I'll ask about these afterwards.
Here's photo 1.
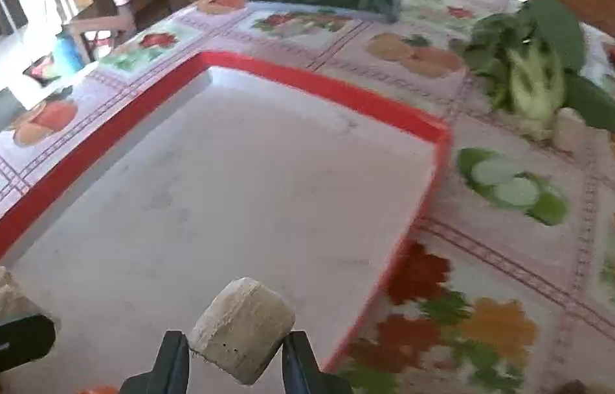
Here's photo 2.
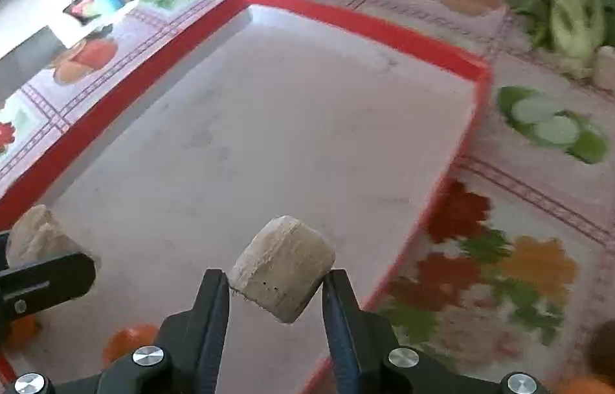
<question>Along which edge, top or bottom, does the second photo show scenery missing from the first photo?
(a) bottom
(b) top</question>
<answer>(a) bottom</answer>
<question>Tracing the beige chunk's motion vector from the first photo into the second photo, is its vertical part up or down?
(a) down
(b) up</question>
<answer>(b) up</answer>
